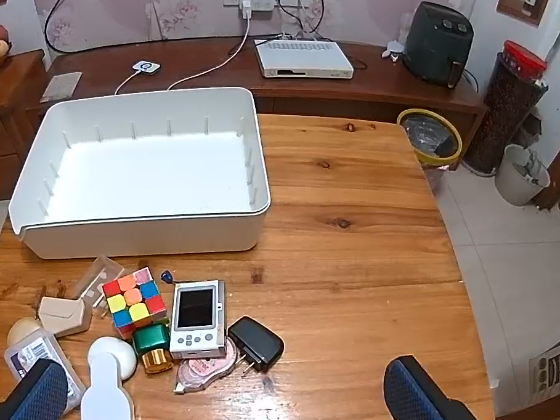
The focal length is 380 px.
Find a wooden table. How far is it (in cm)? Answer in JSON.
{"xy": [345, 309], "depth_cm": 42.3}
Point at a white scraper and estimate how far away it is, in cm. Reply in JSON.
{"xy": [109, 392], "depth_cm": 34.1}
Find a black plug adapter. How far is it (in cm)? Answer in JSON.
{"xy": [255, 341], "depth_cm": 37.9}
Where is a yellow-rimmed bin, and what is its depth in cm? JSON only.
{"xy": [431, 137], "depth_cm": 116.8}
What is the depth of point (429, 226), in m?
0.488
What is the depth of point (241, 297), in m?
0.432
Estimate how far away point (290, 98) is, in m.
1.176
